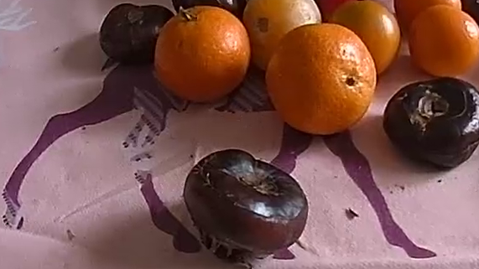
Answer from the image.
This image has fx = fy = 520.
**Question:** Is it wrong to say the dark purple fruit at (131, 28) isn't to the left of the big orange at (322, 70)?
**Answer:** yes

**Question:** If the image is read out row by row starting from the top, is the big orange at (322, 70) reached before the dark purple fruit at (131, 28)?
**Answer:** no

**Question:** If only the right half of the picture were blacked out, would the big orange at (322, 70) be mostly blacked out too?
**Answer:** yes

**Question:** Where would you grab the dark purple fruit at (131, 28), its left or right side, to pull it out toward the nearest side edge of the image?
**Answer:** left

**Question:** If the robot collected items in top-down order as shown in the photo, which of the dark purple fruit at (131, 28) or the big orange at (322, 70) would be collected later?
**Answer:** the big orange

